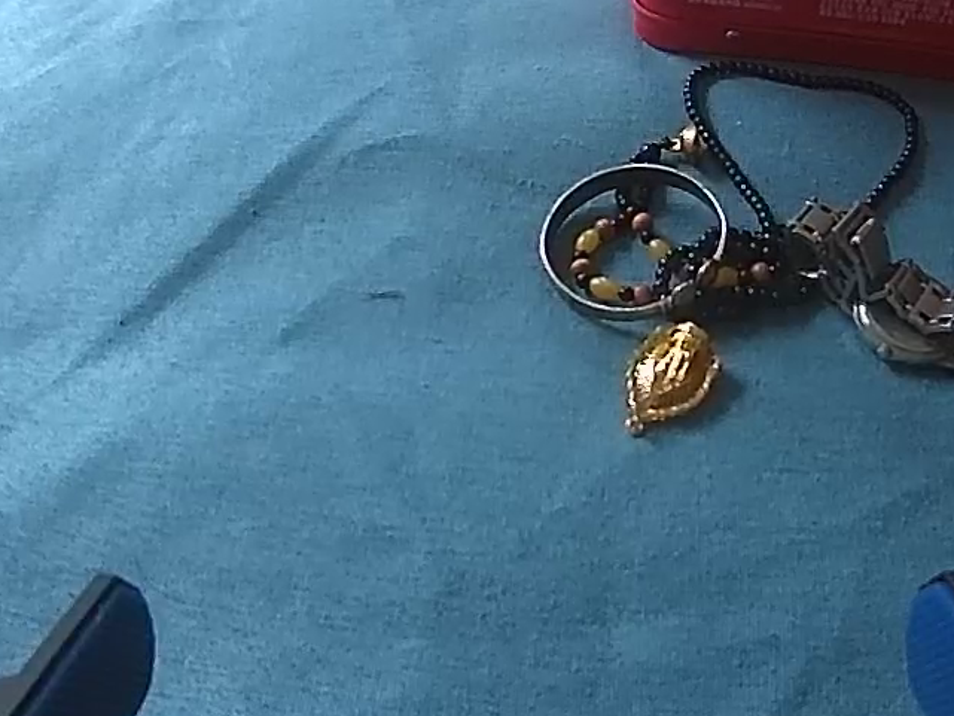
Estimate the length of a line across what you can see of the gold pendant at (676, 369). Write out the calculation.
True size ≈ 2.3 cm
Edges: (626, 391), (716, 353)
Size in the image = √((716 - 626)² + (391 - 353)²) = 98 px
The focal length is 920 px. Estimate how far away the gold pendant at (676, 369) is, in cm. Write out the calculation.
Depth = focal length · true size / size in the image = 920 · 2.3 / 98 = 21.6 cm
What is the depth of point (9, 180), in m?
0.27
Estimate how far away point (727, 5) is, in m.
0.28
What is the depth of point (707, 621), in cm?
17.7
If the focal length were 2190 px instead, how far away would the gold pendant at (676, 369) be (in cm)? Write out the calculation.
Depth = focal length · true size / size in the image = 2190 · 2.3 / 98 = 51.4 cm
